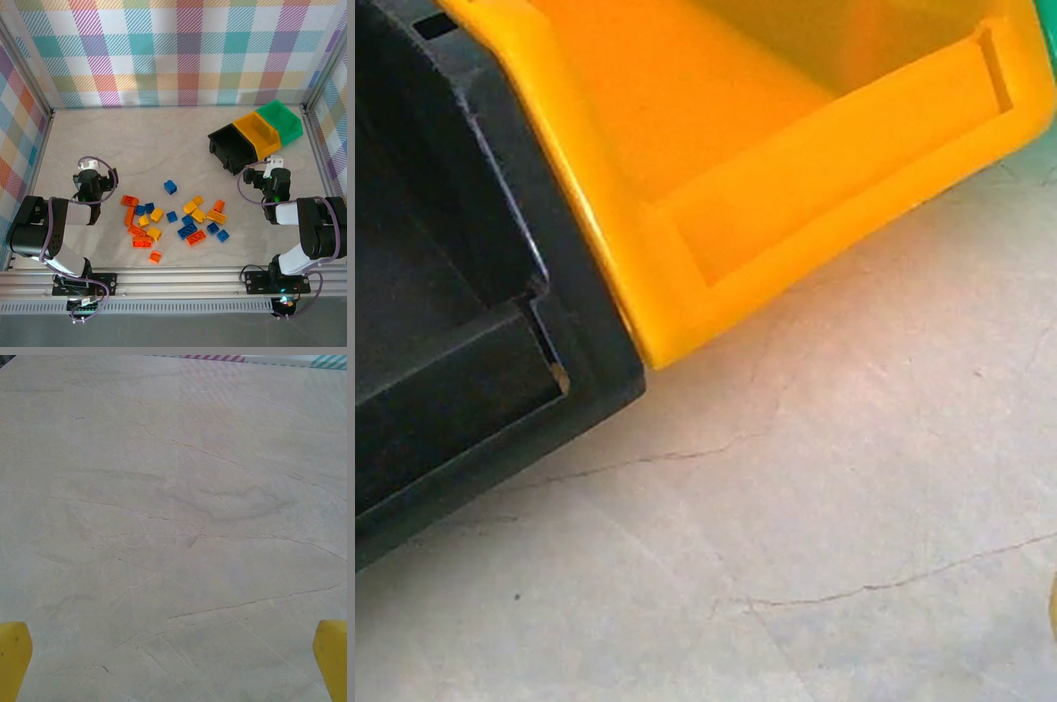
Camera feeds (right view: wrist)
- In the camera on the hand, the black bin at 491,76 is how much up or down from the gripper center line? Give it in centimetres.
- Up 3.9 centimeters.
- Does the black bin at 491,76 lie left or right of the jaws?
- Left.
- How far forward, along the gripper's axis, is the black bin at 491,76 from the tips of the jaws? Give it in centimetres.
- 7.4 centimeters.
